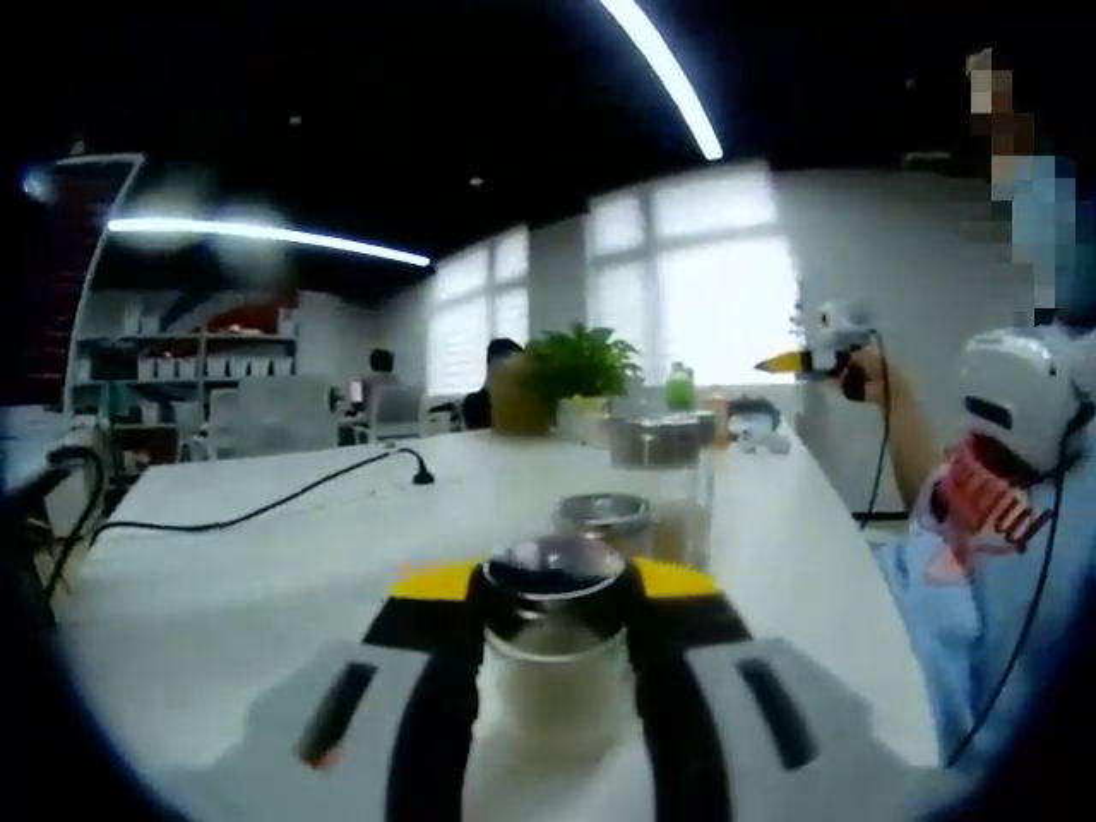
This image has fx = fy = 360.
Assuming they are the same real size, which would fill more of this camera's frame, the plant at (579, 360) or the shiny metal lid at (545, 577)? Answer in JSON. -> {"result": "the shiny metal lid"}
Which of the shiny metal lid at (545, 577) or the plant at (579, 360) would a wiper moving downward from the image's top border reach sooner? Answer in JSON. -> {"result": "the plant"}
